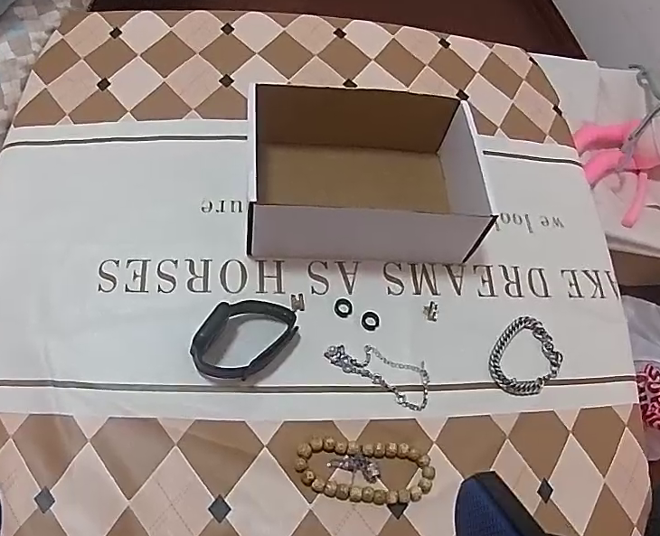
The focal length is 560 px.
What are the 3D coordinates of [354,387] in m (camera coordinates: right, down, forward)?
(0.019, 0.084, 0.391)

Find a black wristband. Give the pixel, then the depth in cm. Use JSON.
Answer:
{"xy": [247, 337], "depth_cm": 39.6}

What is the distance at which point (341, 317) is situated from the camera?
0.416 m

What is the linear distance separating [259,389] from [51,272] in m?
0.187

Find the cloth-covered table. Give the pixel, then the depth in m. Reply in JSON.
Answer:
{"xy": [129, 513], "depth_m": 0.320}

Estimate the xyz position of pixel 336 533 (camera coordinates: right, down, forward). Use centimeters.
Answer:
(1.0, 17.5, 34.0)

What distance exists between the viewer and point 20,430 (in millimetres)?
332

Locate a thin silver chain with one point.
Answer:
(379,369)

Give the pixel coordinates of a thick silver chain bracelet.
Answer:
[526,352]

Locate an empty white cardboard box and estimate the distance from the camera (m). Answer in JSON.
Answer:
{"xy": [471, 164], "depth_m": 0.436}

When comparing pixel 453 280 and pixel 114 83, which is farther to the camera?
pixel 114 83

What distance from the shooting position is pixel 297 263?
432 millimetres

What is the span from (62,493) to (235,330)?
0.170 m

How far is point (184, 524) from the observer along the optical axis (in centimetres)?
32.5

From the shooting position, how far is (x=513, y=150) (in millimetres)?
533

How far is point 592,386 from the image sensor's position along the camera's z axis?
42.5 cm

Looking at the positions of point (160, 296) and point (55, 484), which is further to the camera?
point (160, 296)

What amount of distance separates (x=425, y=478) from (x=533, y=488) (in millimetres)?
93

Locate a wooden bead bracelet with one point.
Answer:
(364, 469)

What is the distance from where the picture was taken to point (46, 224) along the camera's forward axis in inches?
16.26

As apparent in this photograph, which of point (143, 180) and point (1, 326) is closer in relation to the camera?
point (1, 326)

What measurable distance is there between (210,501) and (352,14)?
1281 mm

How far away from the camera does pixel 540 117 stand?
567 mm
